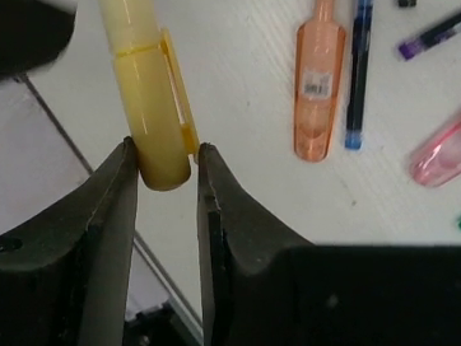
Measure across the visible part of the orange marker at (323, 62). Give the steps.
True size ~ 2.5 cm
Edge pixels: (297, 61), (342, 63)
Size in pixels = sqrt((342 - 297)**2 + (63 - 61)**2) = 45 px
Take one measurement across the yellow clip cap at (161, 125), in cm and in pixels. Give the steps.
True size ~ 3.9 cm
Edge pixels: (142, 49), (177, 186)
Size in pixels = sqrt((177 - 142)**2 + (186 - 49)**2) = 141 px
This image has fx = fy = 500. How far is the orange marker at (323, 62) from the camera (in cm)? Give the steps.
Distance = focal length * true size / size in pixels = 500 * 2.5 / 45 = 27.8 cm
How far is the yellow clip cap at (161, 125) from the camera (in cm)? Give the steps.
Distance = focal length * true size / size in pixels = 500 * 3.9 / 141 = 13.8 cm
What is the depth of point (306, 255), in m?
0.034
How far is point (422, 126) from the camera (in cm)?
28.4
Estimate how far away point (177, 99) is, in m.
0.145
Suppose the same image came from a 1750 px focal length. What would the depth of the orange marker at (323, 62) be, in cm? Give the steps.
Distance = focal length * true size / size in pixels = 1750 * 2.5 / 45 = 97.2 cm
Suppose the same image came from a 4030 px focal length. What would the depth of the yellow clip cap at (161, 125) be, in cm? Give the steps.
Distance = focal length * true size / size in pixels = 4030 * 3.9 / 141 = 111.5 cm
